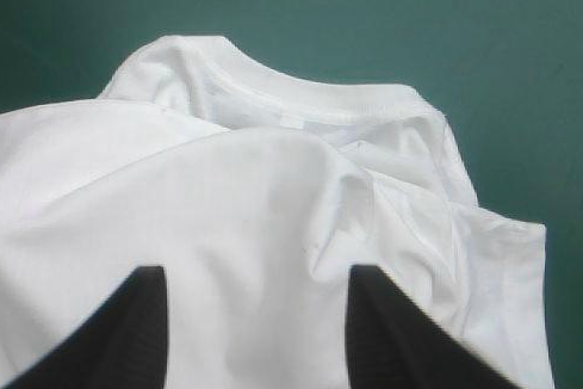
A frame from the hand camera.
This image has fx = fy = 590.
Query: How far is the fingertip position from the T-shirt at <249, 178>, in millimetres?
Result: around 227 mm
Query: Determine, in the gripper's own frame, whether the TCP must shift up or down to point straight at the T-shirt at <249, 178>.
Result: down
